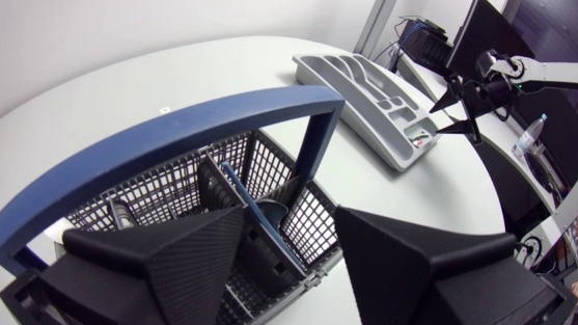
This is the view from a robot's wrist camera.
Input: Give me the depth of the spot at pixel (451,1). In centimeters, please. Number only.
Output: 125.0
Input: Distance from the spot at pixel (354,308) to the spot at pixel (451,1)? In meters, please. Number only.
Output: 2.216
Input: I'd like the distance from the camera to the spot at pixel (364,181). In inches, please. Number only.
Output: 15.4
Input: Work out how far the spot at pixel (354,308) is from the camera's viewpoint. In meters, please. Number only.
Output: 0.245
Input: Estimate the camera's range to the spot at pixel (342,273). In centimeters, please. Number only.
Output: 27.5
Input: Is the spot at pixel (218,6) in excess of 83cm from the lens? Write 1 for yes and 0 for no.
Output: 0
